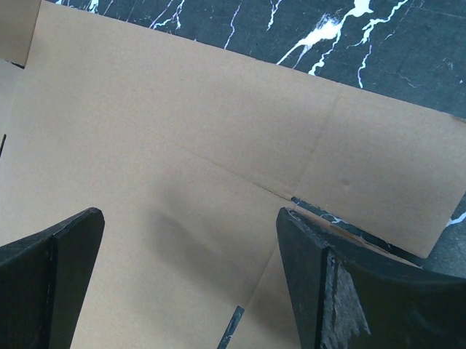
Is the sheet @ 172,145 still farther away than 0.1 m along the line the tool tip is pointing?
No.

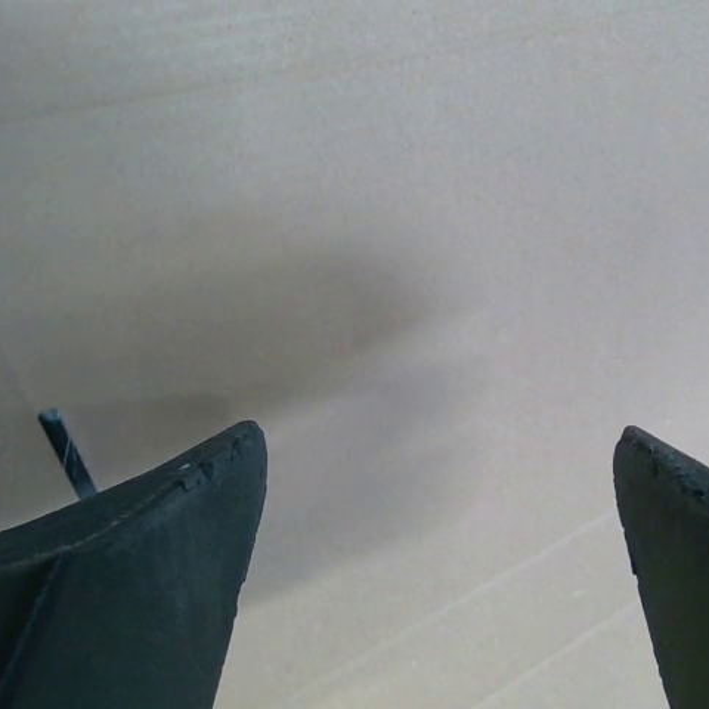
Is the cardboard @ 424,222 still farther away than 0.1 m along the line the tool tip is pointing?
No.

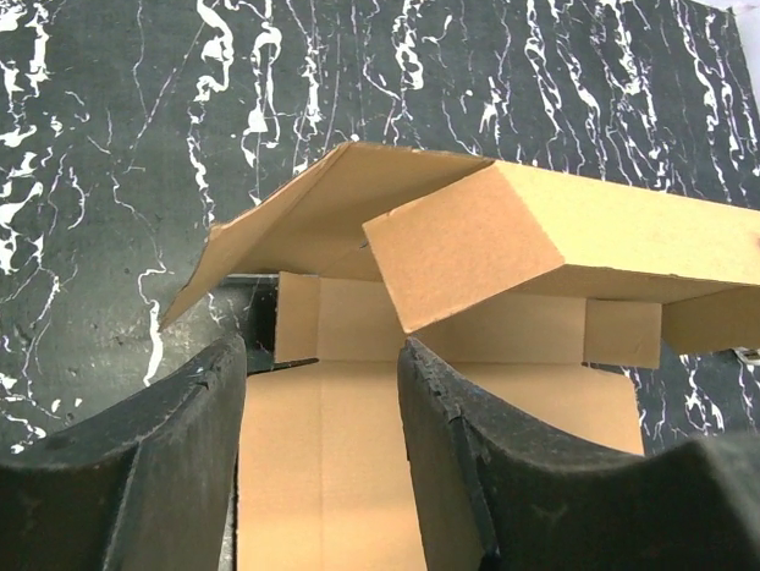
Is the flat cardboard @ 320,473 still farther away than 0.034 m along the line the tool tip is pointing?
Yes.

